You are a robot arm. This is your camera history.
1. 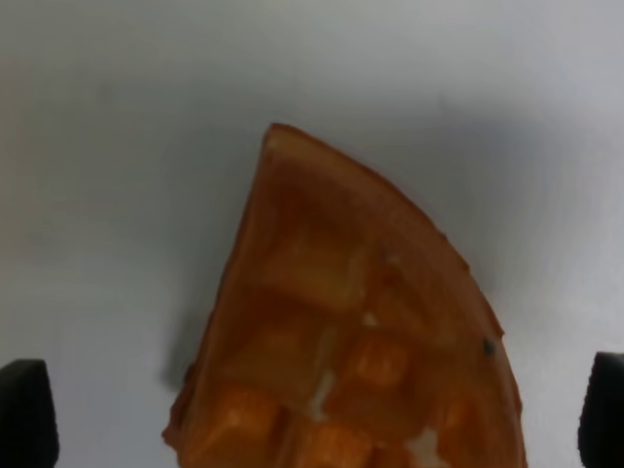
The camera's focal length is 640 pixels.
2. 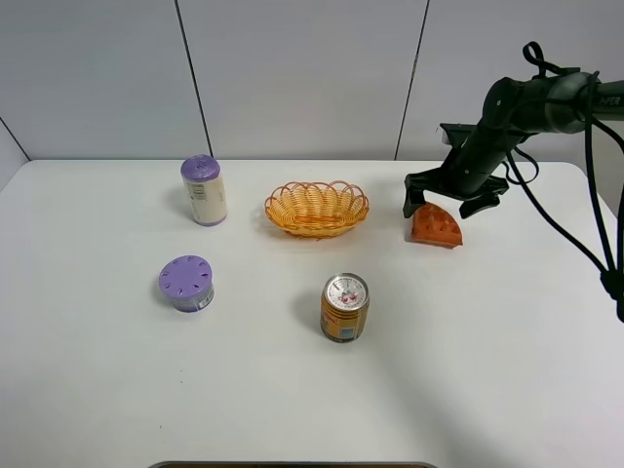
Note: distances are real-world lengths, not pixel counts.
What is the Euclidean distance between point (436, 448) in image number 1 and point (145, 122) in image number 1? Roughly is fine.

0.10 metres

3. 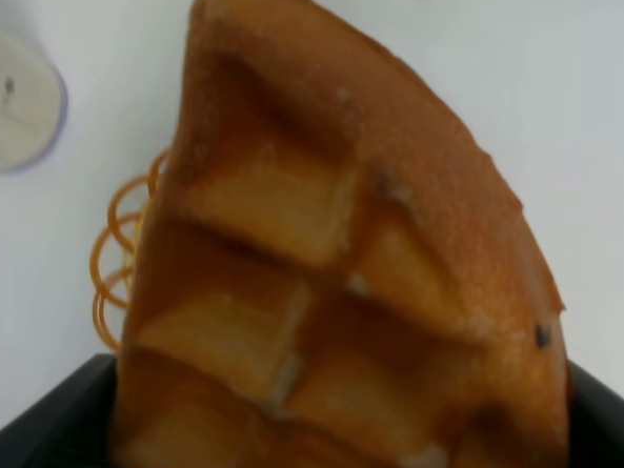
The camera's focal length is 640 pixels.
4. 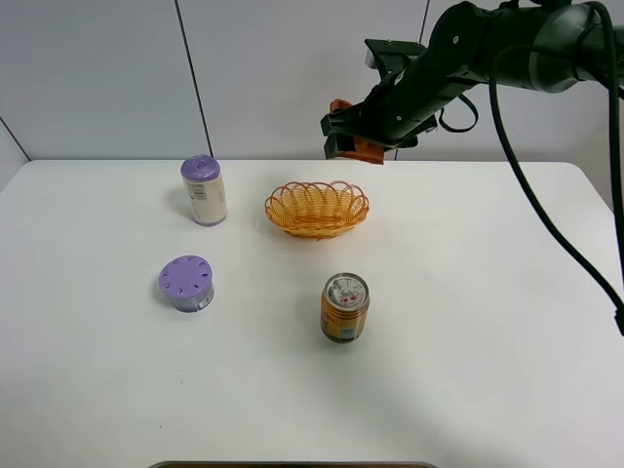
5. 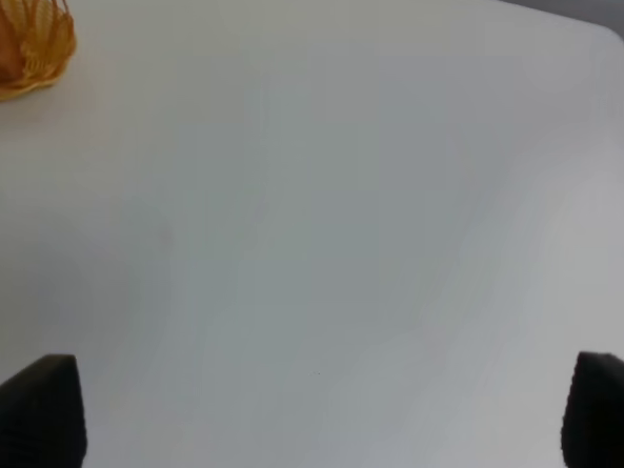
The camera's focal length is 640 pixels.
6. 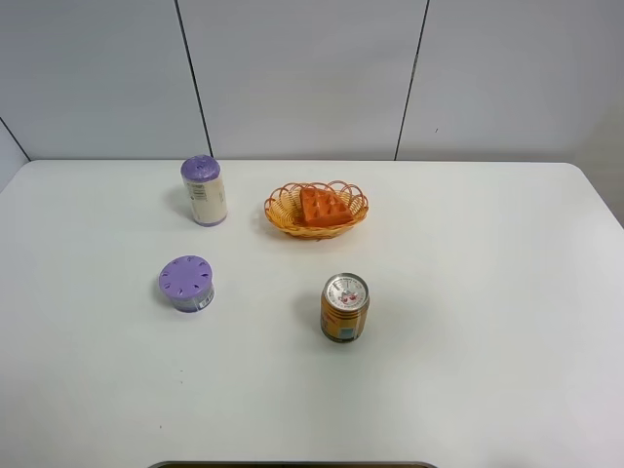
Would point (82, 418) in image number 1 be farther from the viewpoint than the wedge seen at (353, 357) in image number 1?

yes

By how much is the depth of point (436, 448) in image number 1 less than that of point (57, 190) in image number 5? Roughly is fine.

0.36 metres

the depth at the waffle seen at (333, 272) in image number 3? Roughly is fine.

0.08 metres

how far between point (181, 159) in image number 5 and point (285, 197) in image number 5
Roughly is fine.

0.09 metres

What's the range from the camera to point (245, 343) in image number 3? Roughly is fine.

0.09 metres

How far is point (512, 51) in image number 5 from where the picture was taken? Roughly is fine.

0.61 metres

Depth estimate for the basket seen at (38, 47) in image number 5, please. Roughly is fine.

0.50 metres

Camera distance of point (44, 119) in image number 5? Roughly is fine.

0.51 metres

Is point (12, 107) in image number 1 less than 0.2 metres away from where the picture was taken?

yes

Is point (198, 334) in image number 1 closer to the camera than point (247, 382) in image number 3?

no

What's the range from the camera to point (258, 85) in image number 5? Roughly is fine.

0.55 metres

